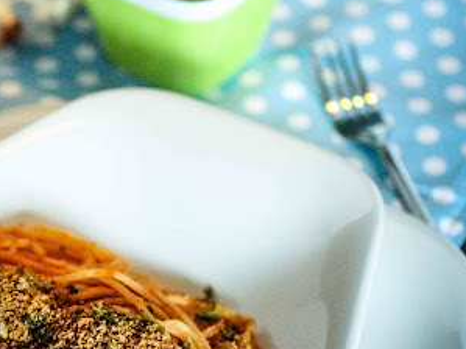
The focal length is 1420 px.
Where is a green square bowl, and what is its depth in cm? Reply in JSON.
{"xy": [181, 22], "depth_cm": 64.7}
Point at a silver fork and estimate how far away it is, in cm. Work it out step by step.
Pixel: (360, 114)
Edges: (318, 41), (430, 223)
Apparent size = √((430 - 318)² + (223 - 41)²) = 214 px
Physical size ≈ 10.3 cm
Depth = focal length × physical size / apparent size = 1420 × 10.3 / 214 = 68.3 cm
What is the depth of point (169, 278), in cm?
59.2
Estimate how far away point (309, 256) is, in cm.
56.4
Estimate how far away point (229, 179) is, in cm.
57.8
